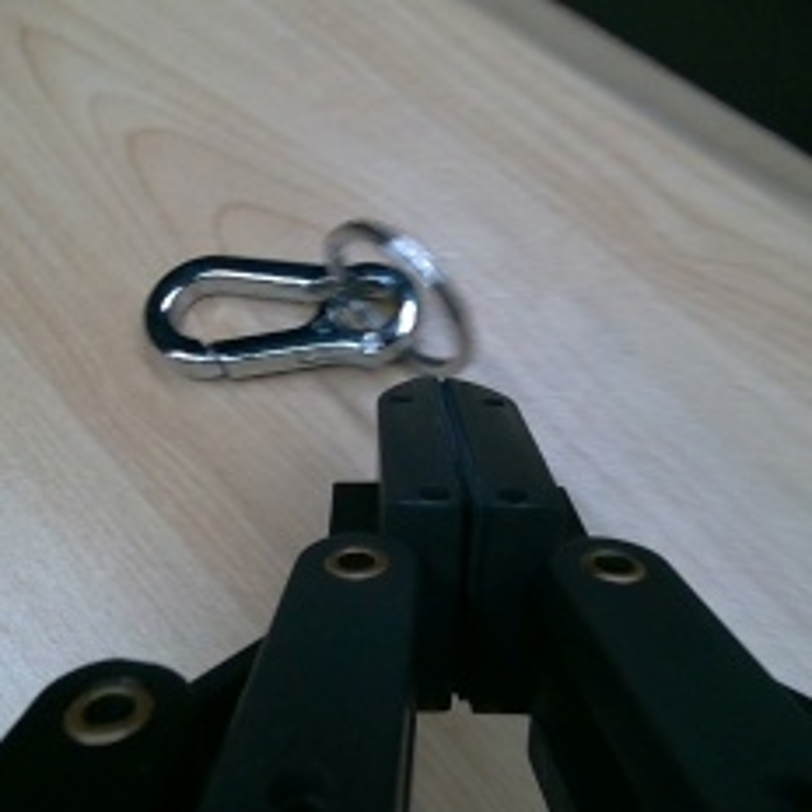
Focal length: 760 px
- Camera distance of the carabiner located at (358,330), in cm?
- 13.1 centimetres
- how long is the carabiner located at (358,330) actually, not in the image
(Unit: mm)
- 47 millimetres
